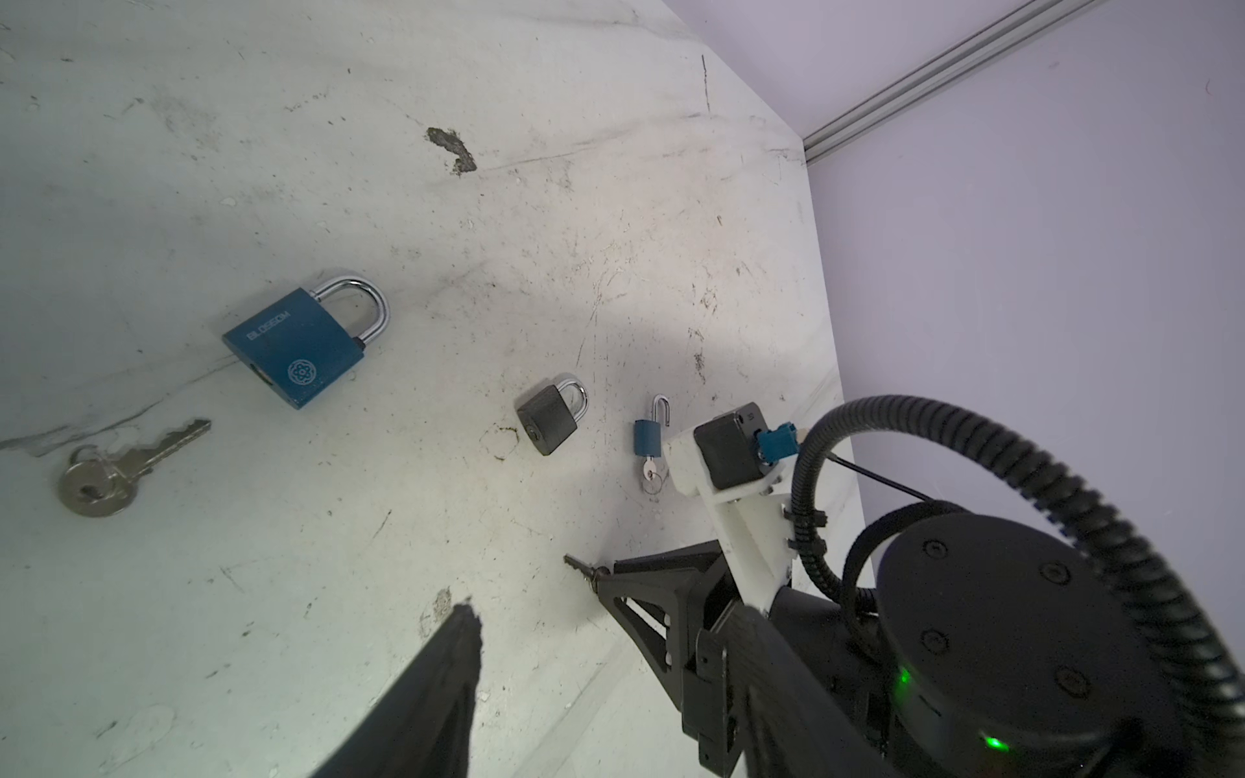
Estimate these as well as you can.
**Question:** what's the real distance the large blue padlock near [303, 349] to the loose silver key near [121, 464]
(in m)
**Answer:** About 0.067 meters

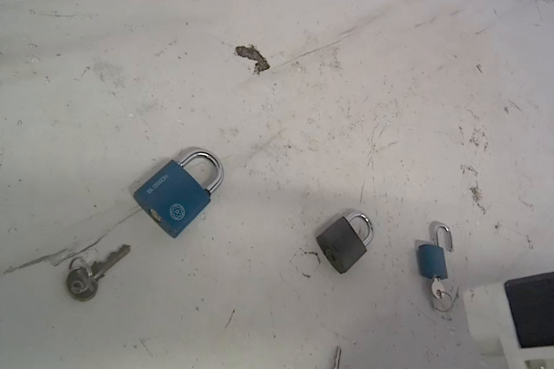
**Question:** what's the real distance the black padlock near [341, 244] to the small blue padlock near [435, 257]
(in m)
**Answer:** About 0.095 meters

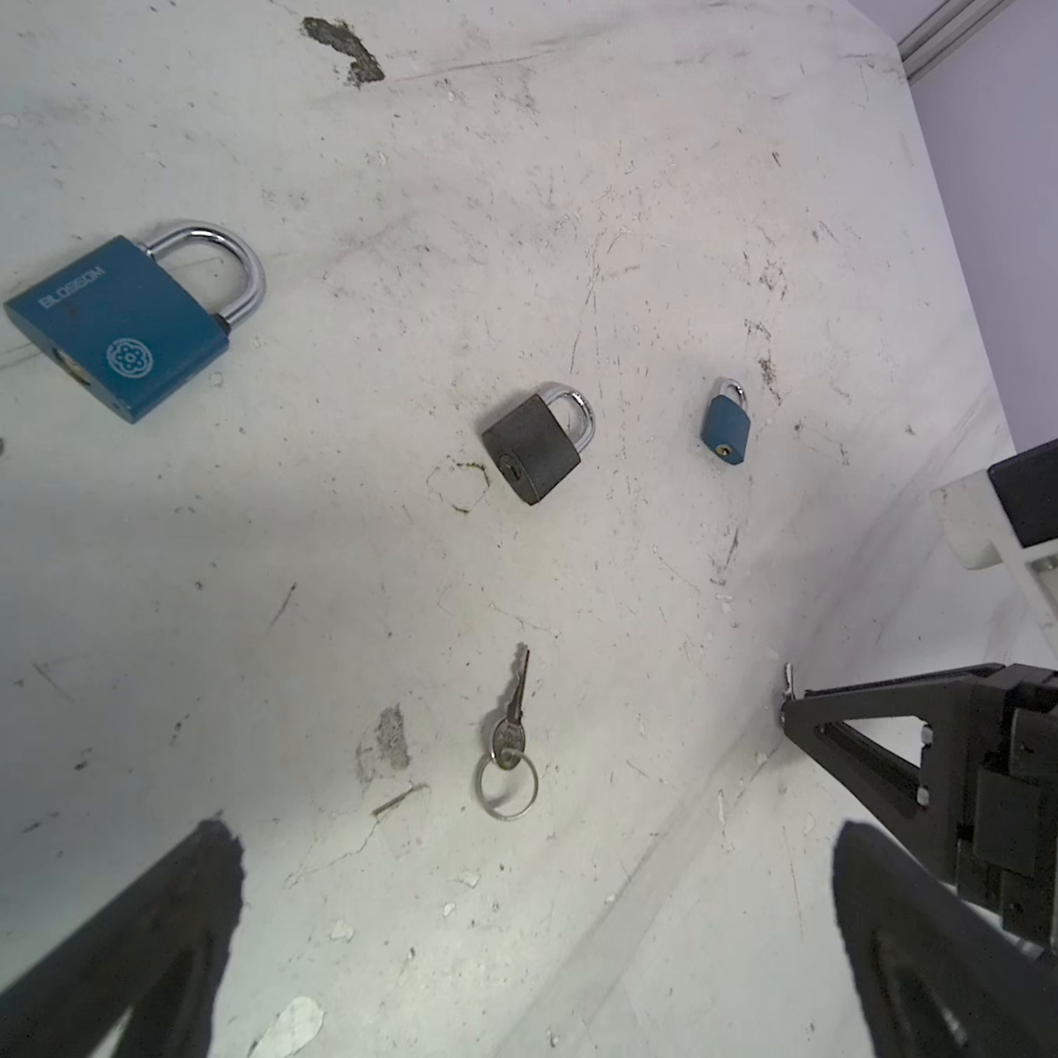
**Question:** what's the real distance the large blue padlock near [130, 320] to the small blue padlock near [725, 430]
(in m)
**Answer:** About 0.244 meters

